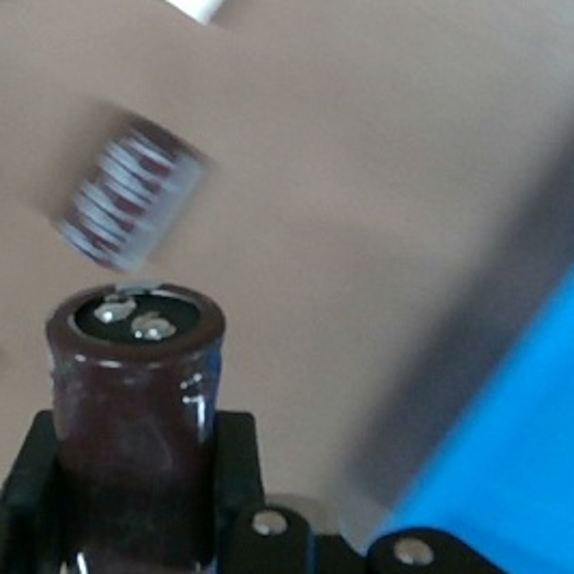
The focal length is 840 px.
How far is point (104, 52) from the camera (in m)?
0.29
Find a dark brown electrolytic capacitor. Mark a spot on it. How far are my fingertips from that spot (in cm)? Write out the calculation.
Where the fingertips would meet: pixel (141, 490), depth ≈ 16.4 cm
Dark brown electrolytic capacitor: pixel (134, 368), depth ≈ 13.0 cm
Forward = object depth − fingertip depth = 13.0 − 16.4 = -3.4 cm
Right of the fingertips ≈ 0.1 cm
Down from the fingertips ≈ -3.2 cm
Distance = √(forward² + right² + down²) = √((-3.4)² + 0.1² + (-3.2)²) = 4.7 cm
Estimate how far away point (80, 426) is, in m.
0.14
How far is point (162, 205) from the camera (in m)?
0.28
